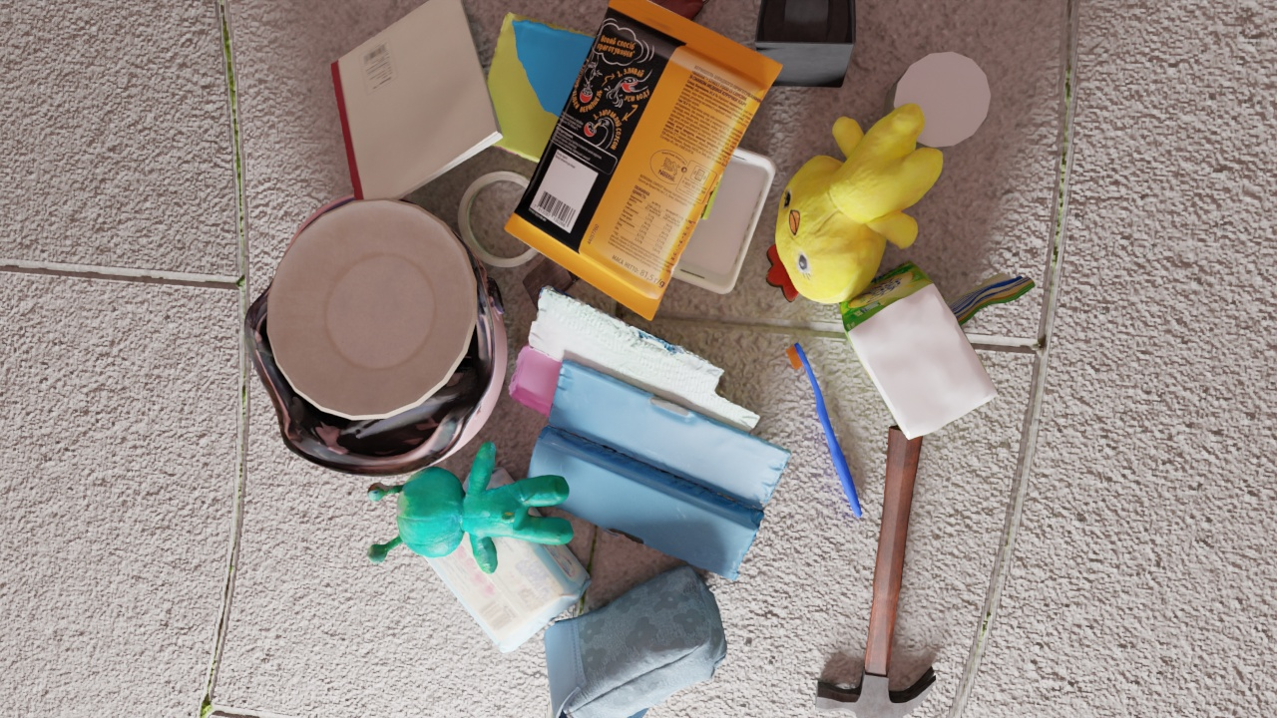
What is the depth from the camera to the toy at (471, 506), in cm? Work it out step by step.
Opposite edges: (368, 554), (567, 482)
Actual span across the line of sight ≈ 19.9 cm
Span in the image = √((567 - 368)² + (554 - 482)²) = 212 px
Focal length ≈ 920 px
Depth = focal length × actual span / span in the image = 920 × 19.9 / 212 = 86.4 cm
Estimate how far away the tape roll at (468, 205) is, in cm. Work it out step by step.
Opposite edges: (498, 171), (498, 268)
Actual span across the line of sight ≈ 9.5 cm
Span in the image = 268 - 171 = 97 px
Depth = focal length × actual span / span in the image = 920 × 9.5 / 97 = 90.1 cm
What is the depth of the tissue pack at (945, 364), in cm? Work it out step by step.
Opposite edges: (868, 375), (1033, 282)
Actual span across the line of sight ≈ 15.8 cm
Span in the image = √((1033 - 868)² + (375 - 282)²) = 189 px
Depth = focal length × actual span / span in the image = 920 × 15.8 / 189 = 76.9 cm
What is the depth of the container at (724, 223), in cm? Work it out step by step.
Opposite edges: (751, 151), (701, 288)
Actual span across the line of sight ≈ 13.5 cm
Span in the image = √((751 - 701)² + (288 - 151)²) = 146 px
Depth = focal length × actual span / span in the image = 920 × 13.5 / 146 = 85.1 cm
